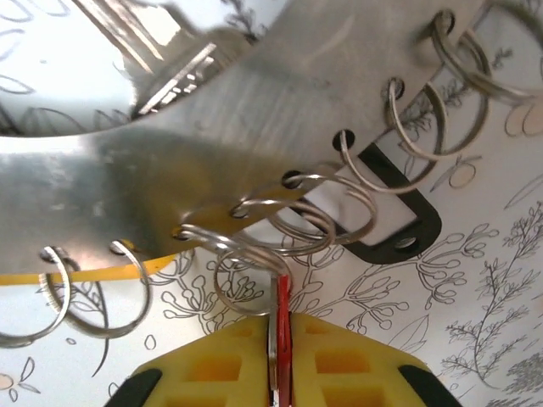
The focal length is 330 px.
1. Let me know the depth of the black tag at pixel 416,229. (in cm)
approx. 8.5 centimetres
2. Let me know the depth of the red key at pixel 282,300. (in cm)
approx. 7.9 centimetres
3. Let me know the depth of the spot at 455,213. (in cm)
approx. 8.6 centimetres
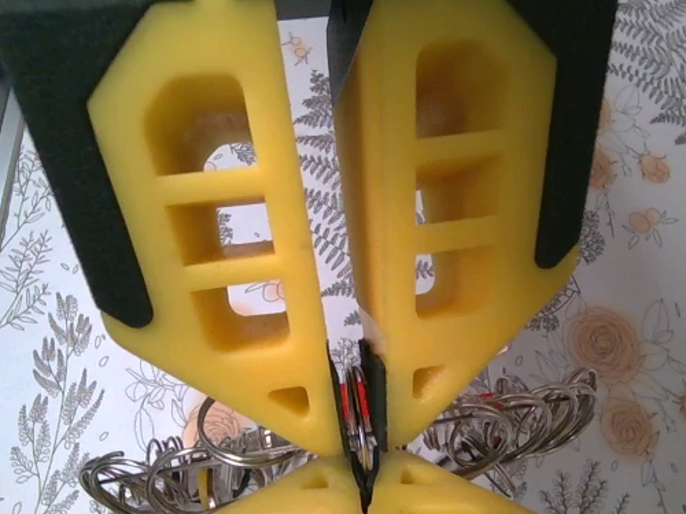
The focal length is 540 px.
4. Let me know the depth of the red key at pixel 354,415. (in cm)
approx. 8.0 centimetres
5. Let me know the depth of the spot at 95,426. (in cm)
approx. 24.3 centimetres
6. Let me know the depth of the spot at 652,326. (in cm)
approx. 27.5 centimetres
